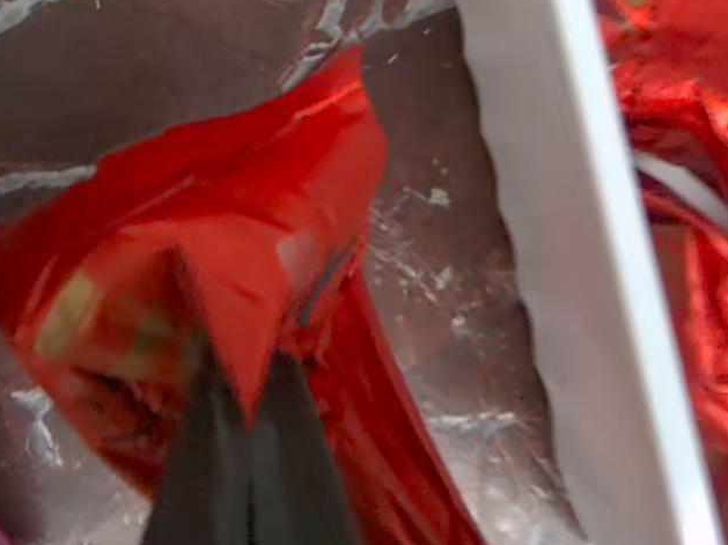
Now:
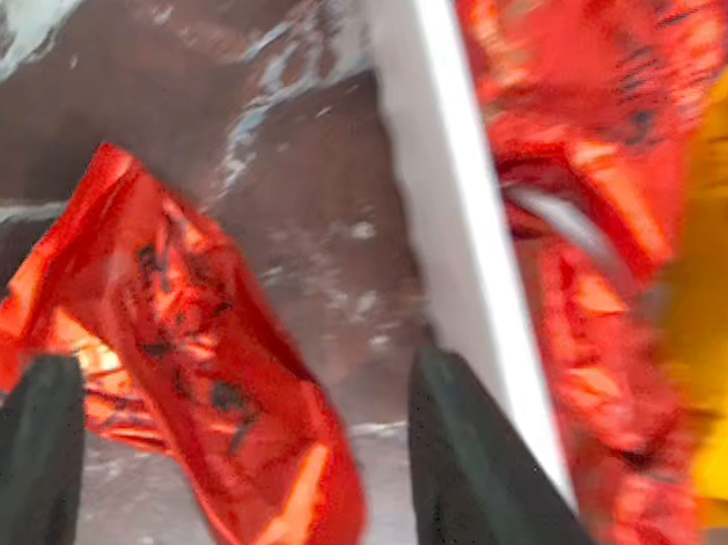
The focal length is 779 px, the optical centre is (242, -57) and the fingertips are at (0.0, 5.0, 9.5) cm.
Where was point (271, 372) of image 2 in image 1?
[342, 376]
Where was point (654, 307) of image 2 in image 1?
out of view
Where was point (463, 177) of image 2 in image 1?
[595, 151]
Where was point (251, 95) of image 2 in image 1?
[308, 40]
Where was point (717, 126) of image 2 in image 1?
out of view
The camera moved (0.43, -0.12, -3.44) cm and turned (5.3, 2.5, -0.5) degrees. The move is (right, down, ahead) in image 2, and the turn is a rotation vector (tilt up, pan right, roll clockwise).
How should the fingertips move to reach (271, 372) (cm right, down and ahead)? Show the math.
Match in image 1: (342, 376)
Lens distortion: small
With the camera's turn undone = (342, 376) rotated by (-5.3, -2.5, 0.5) degrees = (308, 474)
Parallax in y = 474 - 372 = 102 px
Pixels from centre = 474 - (-57) = 531 px
Depth = (focal length × move down - pixels from centre × move ahead) / parallax = (779 × (-0.12) - 531 × (-3.44)) / 102 = (-93.48 - (-1826.64)) / 102 = 1733.16 / 102 = 17.0 cm
Right of the camera ≈ 0.6 cm
Down from the camera ≈ 8.7 cm
From the fingertips = (right, down, depth) - fingertips = (0.6, 8.7, 17.0) - (0.0, 5.0, 9.5) = (0.6, 3.7, 7.5) cm
If I closed now, would that point be between the fingertips? no
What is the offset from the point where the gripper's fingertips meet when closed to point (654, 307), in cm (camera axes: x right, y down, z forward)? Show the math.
Match in image 1: out of view, so can't triangulate
Depth ≈ 19.6 cm
Right of the camera ≈ 10.4 cm
Down from the camera ≈ 8.6 cm
From the fingertips = (right, down, depth) - fingertips = (10.4, 8.6, 19.6) - (0.0, 5.0, 9.5) = (10.4, 3.6, 10.1) cm
If I closed now, would that point be between the fingertips? no
